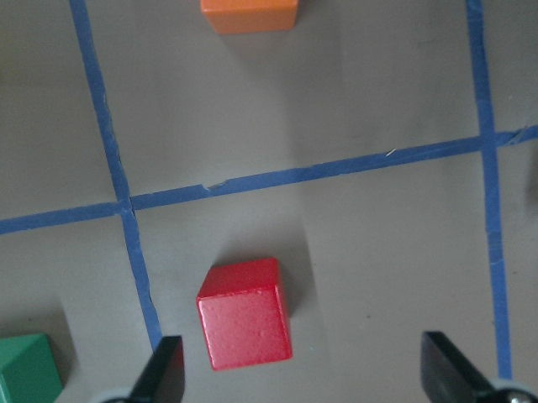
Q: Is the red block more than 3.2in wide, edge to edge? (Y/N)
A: N
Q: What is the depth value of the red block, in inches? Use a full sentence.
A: The depth of the red block is 8.8in.
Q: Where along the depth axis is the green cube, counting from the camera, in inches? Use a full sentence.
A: The green cube has a depth from the camera of 10.1in.
